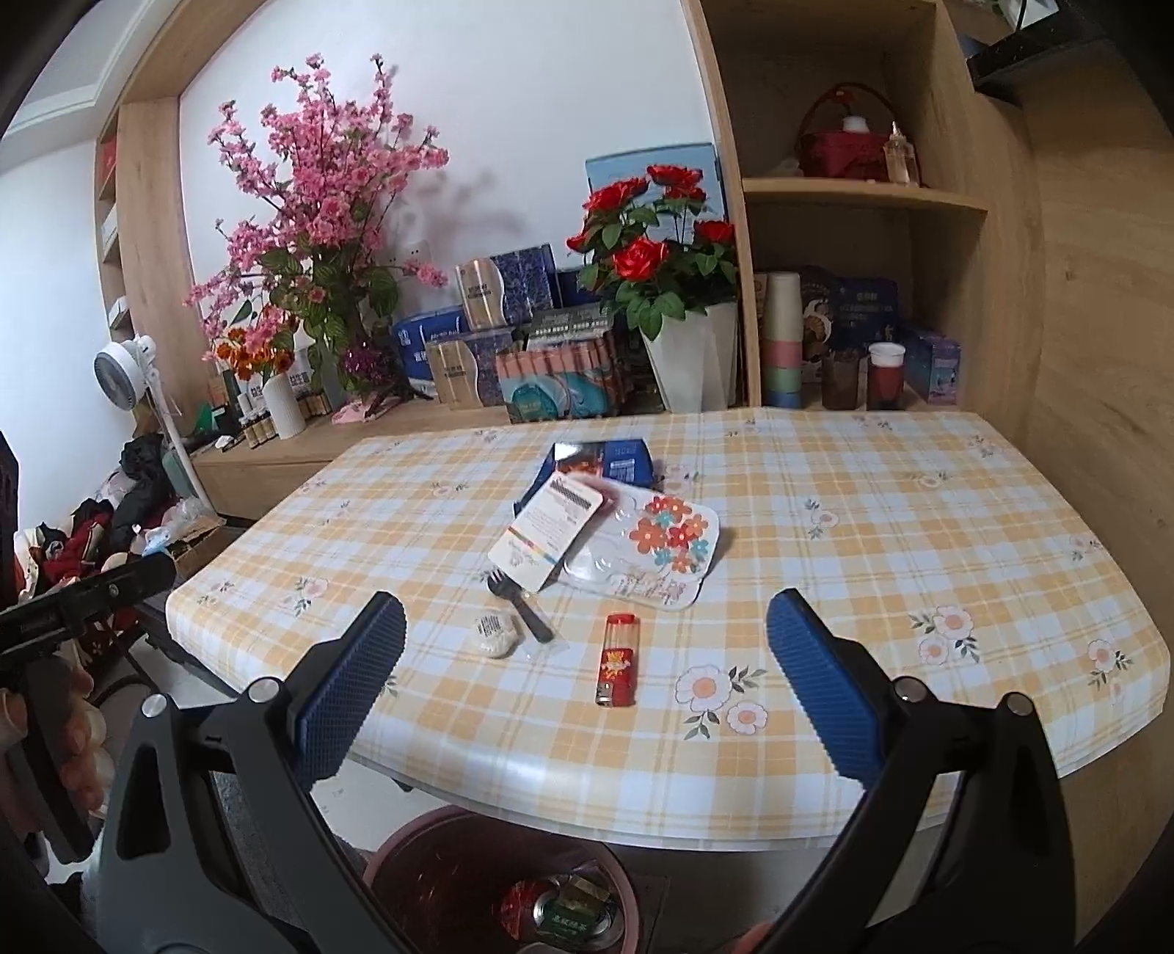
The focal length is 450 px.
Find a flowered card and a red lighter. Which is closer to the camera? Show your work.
Flowered card: at (646, 548), depth ≈ 39.4 cm
Red lighter: at (617, 660), depth ≈ 30.1 cm
Depths: 30.1 < 39.4
Closer: red lighter
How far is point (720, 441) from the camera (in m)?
0.596
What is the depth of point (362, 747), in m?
0.269
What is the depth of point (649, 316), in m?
0.589
